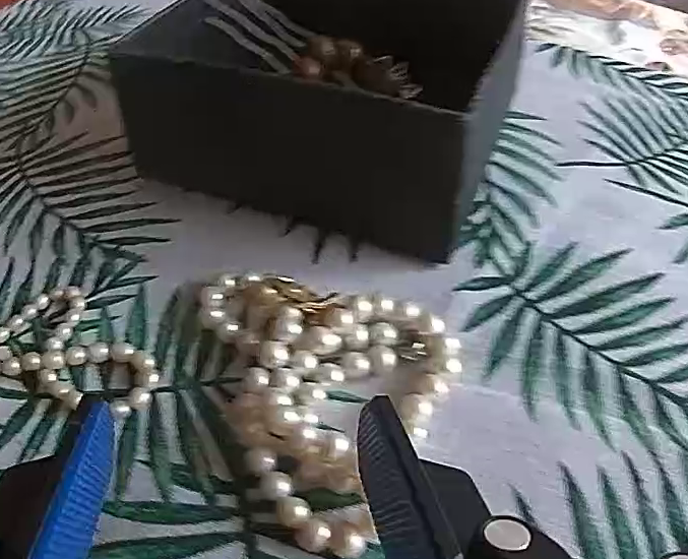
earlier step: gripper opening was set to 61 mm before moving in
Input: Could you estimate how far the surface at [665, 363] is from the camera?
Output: 17.5 centimeters
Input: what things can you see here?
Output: there's a dark open box with something beaded in it, strings of pearly beads, a leaf-print cloth and two gripper fingers.
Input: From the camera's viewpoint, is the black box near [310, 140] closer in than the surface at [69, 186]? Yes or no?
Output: Yes
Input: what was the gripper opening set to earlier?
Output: it was set to 61 mm.
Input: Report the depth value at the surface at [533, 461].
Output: 15.5 centimeters
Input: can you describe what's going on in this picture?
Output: a gripper is reaching toward strings of pearly beads lying on a white cloth with green leaves, with a dark open box just behind them.
